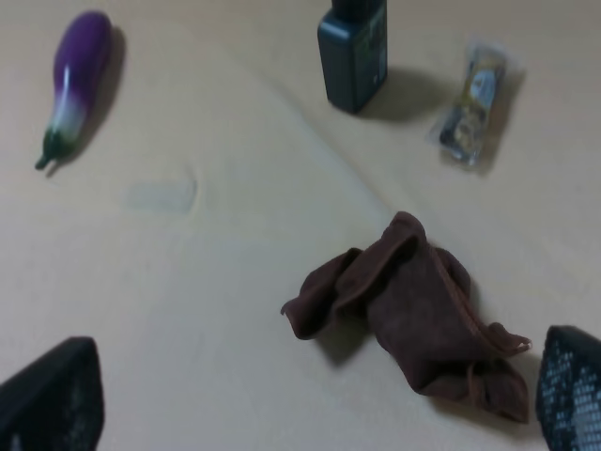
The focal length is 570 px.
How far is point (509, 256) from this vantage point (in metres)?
0.484

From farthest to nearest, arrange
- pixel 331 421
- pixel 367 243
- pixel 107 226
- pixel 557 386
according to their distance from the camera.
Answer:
pixel 107 226
pixel 367 243
pixel 331 421
pixel 557 386

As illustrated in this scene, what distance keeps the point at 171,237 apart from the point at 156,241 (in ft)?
0.048

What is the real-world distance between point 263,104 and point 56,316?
11.19 inches

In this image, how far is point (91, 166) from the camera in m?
0.589

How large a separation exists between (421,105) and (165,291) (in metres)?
0.302

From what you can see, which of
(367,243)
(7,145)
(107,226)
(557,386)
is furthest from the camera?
(7,145)

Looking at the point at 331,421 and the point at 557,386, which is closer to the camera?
the point at 557,386

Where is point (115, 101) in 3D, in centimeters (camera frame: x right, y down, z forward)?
(-20.2, -13.6, 62.4)

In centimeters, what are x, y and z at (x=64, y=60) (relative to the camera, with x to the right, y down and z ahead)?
(-24.5, -17.0, 59.4)

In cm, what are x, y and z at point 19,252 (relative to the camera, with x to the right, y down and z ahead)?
(-27.2, 2.5, 55.4)

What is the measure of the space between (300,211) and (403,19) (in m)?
0.252

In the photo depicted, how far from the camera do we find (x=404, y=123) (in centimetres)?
55.9

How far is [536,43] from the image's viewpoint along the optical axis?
22.83 inches

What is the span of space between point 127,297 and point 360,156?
0.827ft

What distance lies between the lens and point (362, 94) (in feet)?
1.833

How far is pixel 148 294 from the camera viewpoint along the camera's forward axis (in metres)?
0.515

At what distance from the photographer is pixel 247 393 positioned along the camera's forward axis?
0.463m

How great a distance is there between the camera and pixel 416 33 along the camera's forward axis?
0.607 metres

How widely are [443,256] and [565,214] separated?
4.81 inches

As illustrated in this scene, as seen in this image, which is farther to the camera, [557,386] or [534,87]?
[534,87]

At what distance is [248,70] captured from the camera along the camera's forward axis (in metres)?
0.617

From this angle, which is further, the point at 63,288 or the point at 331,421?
the point at 63,288
